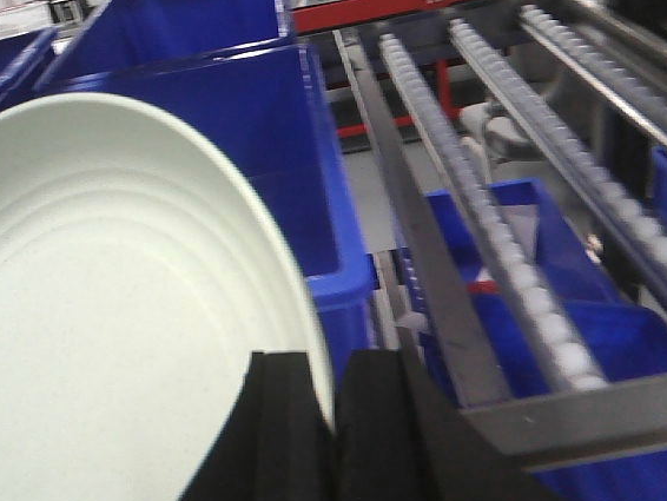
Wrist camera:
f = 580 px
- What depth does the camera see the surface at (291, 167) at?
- approximately 32.2 in
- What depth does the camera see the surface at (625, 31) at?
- approximately 36.4 in
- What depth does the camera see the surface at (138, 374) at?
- approximately 6.8 in
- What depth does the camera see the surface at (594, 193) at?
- approximately 28.2 in
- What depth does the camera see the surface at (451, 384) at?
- approximately 19.2 in
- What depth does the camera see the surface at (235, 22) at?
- approximately 45.7 in
